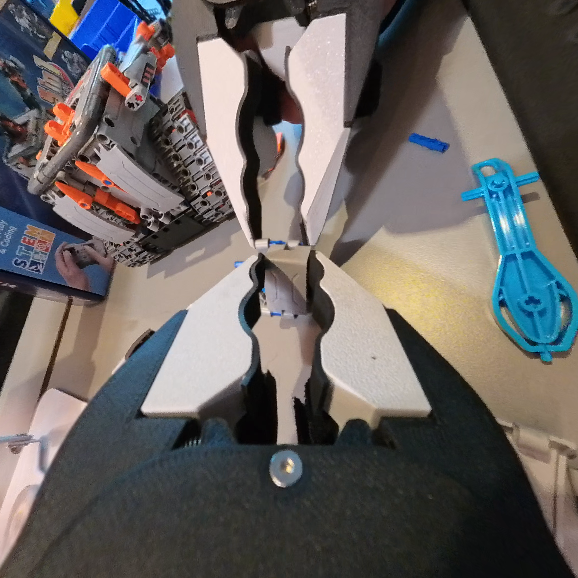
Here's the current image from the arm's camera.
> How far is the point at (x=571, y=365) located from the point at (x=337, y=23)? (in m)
About 0.162 m
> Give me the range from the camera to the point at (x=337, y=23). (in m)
About 0.105 m
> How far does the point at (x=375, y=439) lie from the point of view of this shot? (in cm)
About 6.5 cm
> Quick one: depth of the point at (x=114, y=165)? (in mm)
About 172 mm
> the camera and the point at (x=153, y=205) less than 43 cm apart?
Yes
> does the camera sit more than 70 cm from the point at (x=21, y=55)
No
